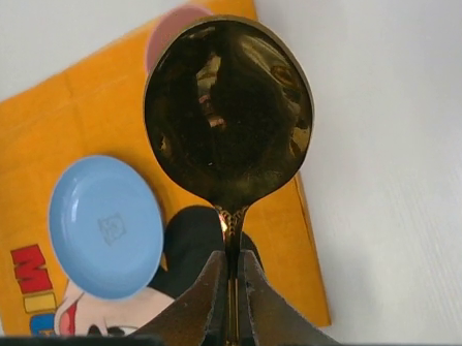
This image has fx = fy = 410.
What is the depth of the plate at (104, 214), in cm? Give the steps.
True size ≈ 19.6 cm
Edges: (105, 156), (105, 297)
Size in pixels = 297 - 156 = 141 px
Distance from the camera = focal length · true size / size in pixels = 410 · 19.6 / 141 = 57.0 cm
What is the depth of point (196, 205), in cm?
51.4
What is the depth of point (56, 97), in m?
0.596
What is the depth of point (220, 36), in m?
0.103
